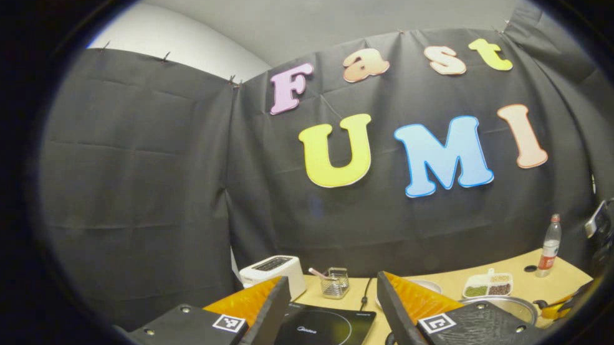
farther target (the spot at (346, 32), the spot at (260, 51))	The spot at (260, 51)
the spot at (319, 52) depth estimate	41.3 inches
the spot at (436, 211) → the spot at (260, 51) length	113.1 inches
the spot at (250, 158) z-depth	43.4 inches
